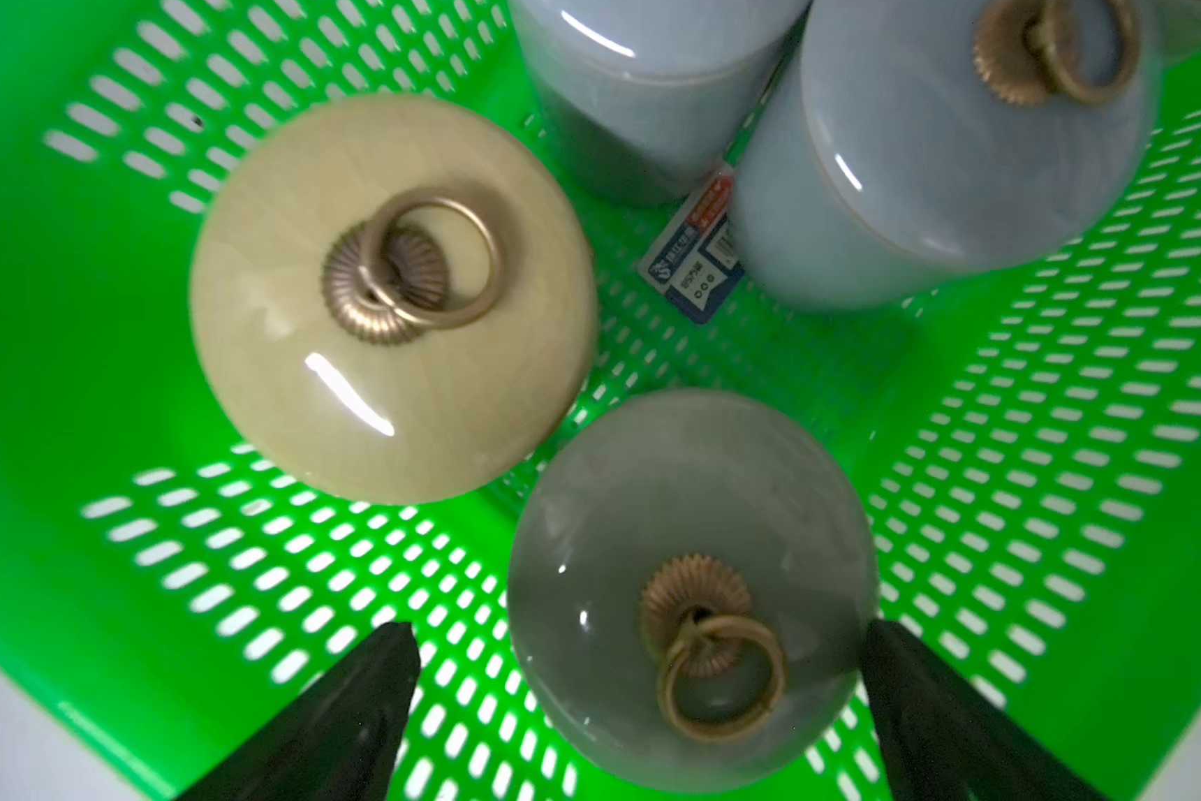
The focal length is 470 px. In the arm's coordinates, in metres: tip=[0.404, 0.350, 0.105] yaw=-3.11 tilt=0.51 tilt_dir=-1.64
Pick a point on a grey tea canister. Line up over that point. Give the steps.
Grey tea canister: pixel (688, 537)
Going straight down, the gripper lands at: (637, 645)
Error right in the picture: about 0.009 m
Error up in the picture: about 0.022 m
Picture right, in the arm's axes = (cos(yaw), sin(yaw)) = (cos(-3.11), sin(-3.11)) = (-1.000, -0.032)
Picture up, in the arm's axes = (-sin(yaw), cos(yaw)) = (0.032, -1.000)
Move = error right * picture right + error up * picture up = 0.009 * (-1.000, -0.032) + 0.022 * (0.032, -1.000) = (-0.008, -0.022) m
Target = tip + move = (0.404, 0.350) + (-0.008, -0.022) = (0.396, 0.328) m
Length of the move = sqrt((-0.008)^2 + (-0.022)^2) = 0.023 m
Already lined up (within 0.02 m)? 0.023 >= 0.02, so no
